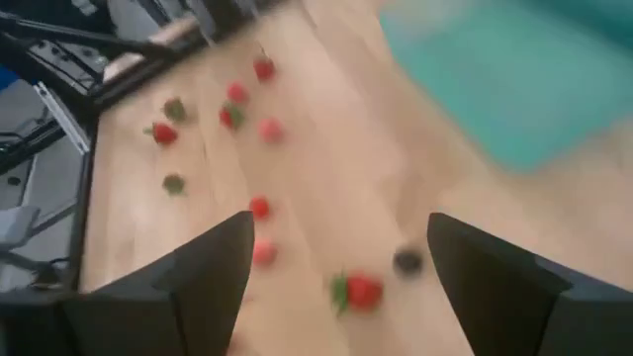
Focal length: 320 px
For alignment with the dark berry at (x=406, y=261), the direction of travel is right.
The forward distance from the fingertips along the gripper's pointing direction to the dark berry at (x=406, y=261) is 15.0 cm.
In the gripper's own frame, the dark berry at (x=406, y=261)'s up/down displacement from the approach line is 11.7 cm down.
